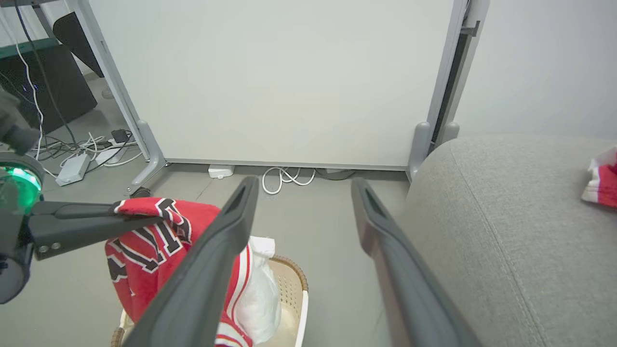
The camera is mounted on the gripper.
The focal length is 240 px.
Looking at pixel <198, 118> and the held clothing at <154, 240>, the one further back is pixel <198, 118>.
The camera is separated from the seat at <506, 217> by 26 centimeters.
The vector from pixel <474, 240> to the held clothing at <154, 240> has a length of 33 centimeters.
The depth of pixel <155, 137> is 87 centimeters.
In the real scene, pixel <546, 316> and the seat at <506, 217> are separated by 11 centimeters, point to point.
Pixel <155, 137> lies at a distance from pixel <198, 118> of about 22 centimeters.
